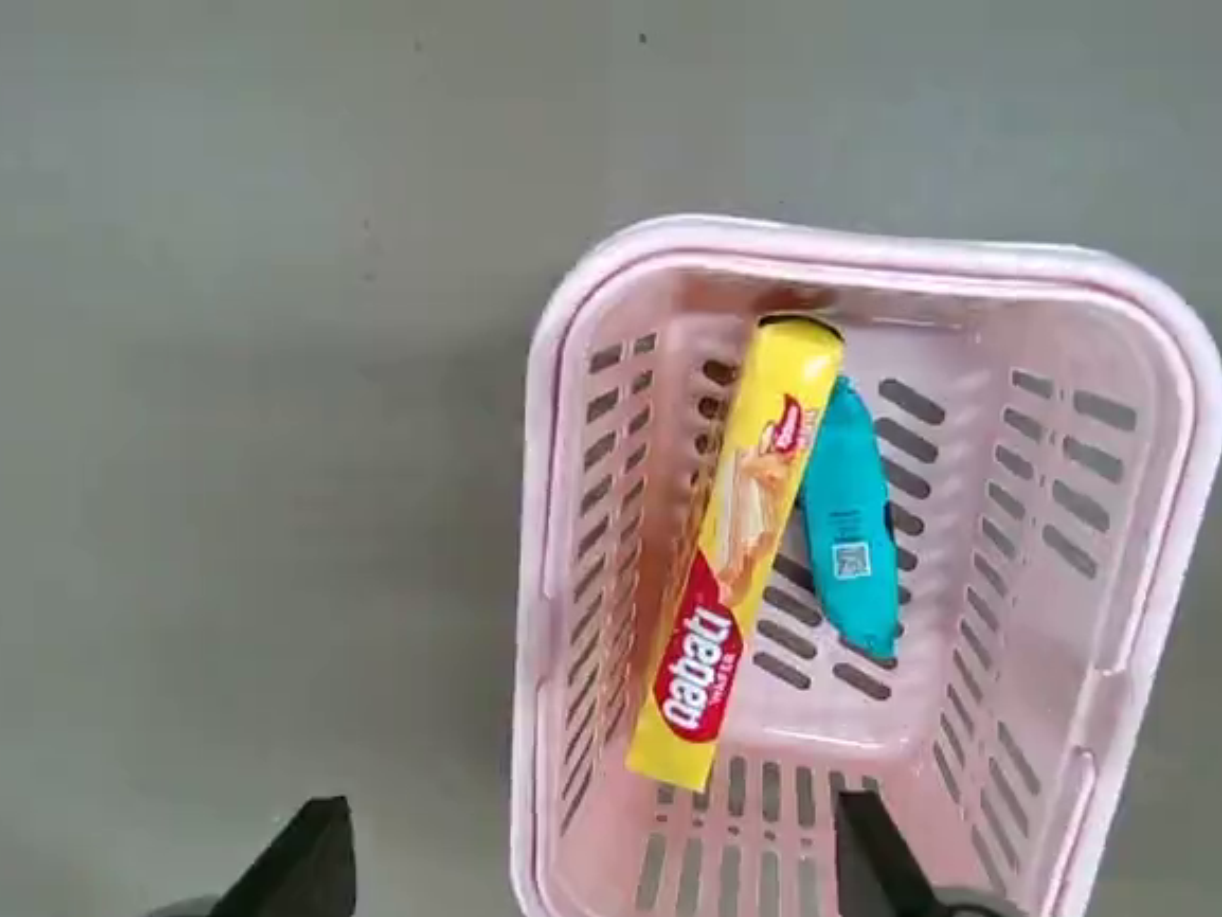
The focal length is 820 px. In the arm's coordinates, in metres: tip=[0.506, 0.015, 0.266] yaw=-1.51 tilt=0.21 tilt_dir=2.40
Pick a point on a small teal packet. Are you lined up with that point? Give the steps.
Small teal packet: pixel (852, 555)
Spot straight below the gripper: (692, 537)
Error right in the picture: about 0.066 m
Error up in the picture: about -0.019 m
Picture right, in the arm's axes = (cos(yaw), sin(yaw)) = (cos(-1.51), sin(-1.51)) = (0.061, -0.998)
Picture up, in the arm's axes = (-sin(yaw), cos(yaw)) = (0.998, 0.061)
Move = error right * picture right + error up * picture up = 0.066 * (0.061, -0.998) + (-0.019) * (0.998, 0.061) = (-0.015, -0.067) m
Goal = tip + move = (0.506, 0.015) + (-0.015, -0.067) = (0.491, -0.052) m
Length of the move = sqrt((-0.015)^2 + (-0.067)^2) = 0.069 m
Lined up (within 0.02 m)? 0.069 >= 0.02, so no
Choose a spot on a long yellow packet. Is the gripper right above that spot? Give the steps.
Long yellow packet: pixel (793, 361)
Spot straight below the gripper: (692, 537)
Error right in the picture: about 0.036 m
Error up in the picture: about 0.069 m
Picture right, in the arm's axes = (cos(yaw), sin(yaw)) = (cos(-1.51), sin(-1.51)) = (0.061, -0.998)
Picture up, in the arm's axes = (-sin(yaw), cos(yaw)) = (0.998, 0.061)
Move = error right * picture right + error up * picture up = 0.036 * (0.061, -0.998) + 0.069 * (0.998, 0.061) = (0.071, -0.032) m
Goal = tip + move = (0.506, 0.015) + (0.071, -0.032) = (0.577, -0.017) m
Length of the move = sqrt(0.071^2 + (-0.032)^2) = 0.078 m
Lined up (within 0.02 m)? 0.078 >= 0.02, so no
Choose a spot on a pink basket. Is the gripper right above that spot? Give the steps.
Pink basket: pixel (1047, 390)
Spot straight below the gripper: (692, 537)
Error right in the picture: about 0.134 m
Error up in the picture: about 0.055 m
Picture right, in the arm's axes = (cos(yaw), sin(yaw)) = (cos(-1.51), sin(-1.51)) = (0.061, -0.998)
Picture up, in the arm's axes = (-sin(yaw), cos(yaw)) = (0.998, 0.061)
Move = error right * picture right + error up * picture up = 0.134 * (0.061, -0.998) + 0.055 * (0.998, 0.061) = (0.063, -0.130) m
Goal = tip + move = (0.506, 0.015) + (0.063, -0.130) = (0.569, -0.115) m
Length of the move = sqrt(0.063^2 + (-0.130)^2) = 0.144 m
Lined up (within 0.02 m)? 0.144 >= 0.02, so no
